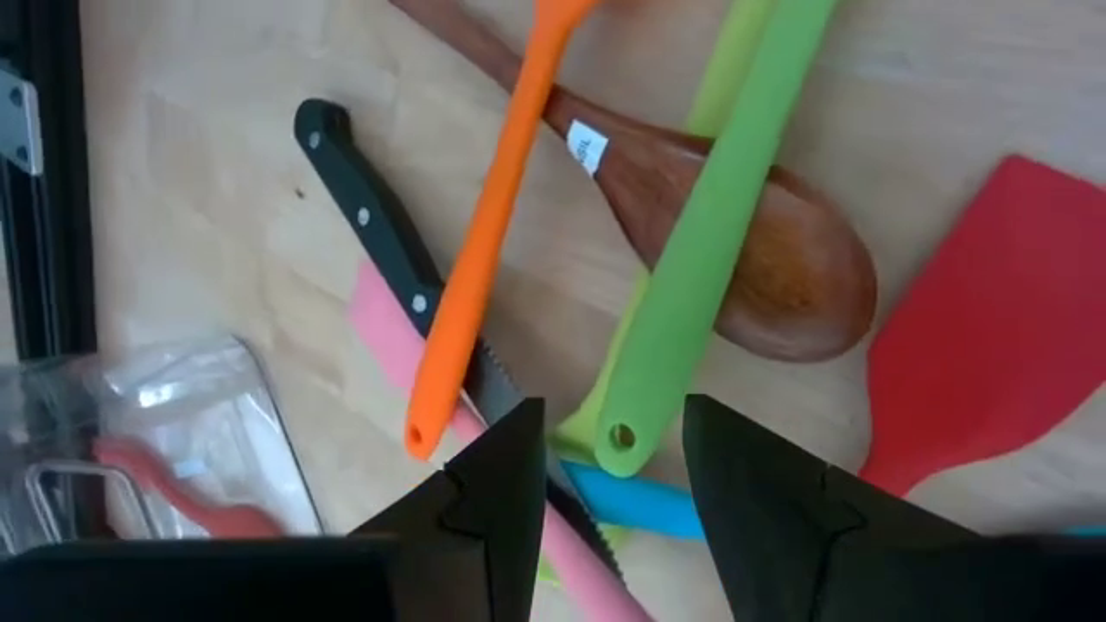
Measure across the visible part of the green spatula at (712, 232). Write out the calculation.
Actual size: about 1.4 cm
Edge pixels: (682, 219), (741, 244)
Apparent size = sqrt((741 - 682)^2 + (244 - 219)^2) = 64 px
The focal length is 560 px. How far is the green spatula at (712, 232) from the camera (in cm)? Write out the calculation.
Distance from the camera = focal length * actual size / apparent size = 560 * 1.4 / 64 = 12.2 cm
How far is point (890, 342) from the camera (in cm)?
12.5
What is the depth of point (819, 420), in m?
0.14
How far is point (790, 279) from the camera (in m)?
0.12
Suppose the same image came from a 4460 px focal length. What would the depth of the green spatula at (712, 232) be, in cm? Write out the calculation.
Distance from the camera = focal length * actual size / apparent size = 4460 * 1.4 / 64 = 97.6 cm
